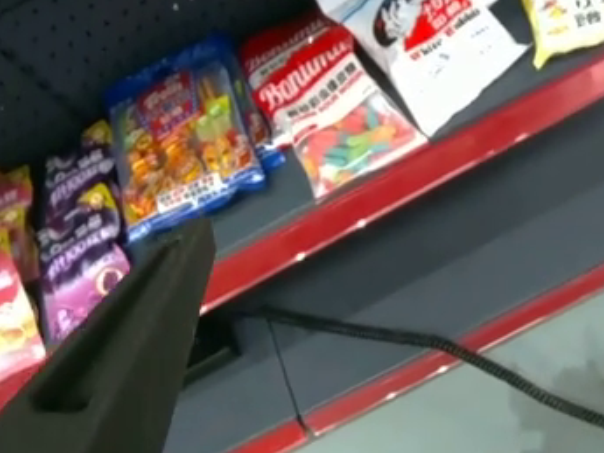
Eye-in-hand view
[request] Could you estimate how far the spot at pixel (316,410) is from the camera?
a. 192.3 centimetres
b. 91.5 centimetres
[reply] b. 91.5 centimetres
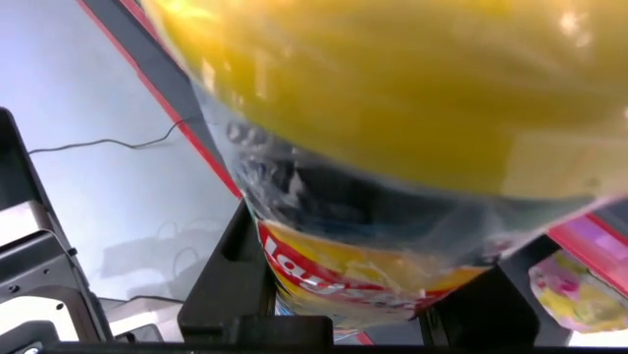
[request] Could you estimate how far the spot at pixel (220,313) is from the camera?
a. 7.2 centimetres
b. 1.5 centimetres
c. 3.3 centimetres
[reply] a. 7.2 centimetres
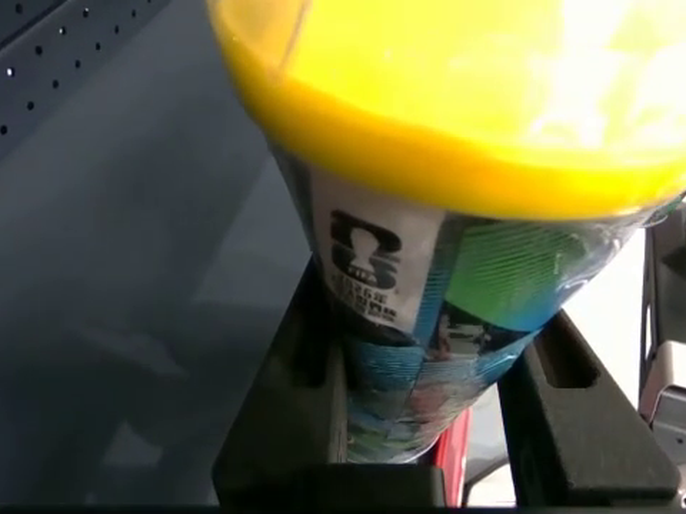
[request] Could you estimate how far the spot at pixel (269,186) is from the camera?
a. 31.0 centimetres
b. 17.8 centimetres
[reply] a. 31.0 centimetres
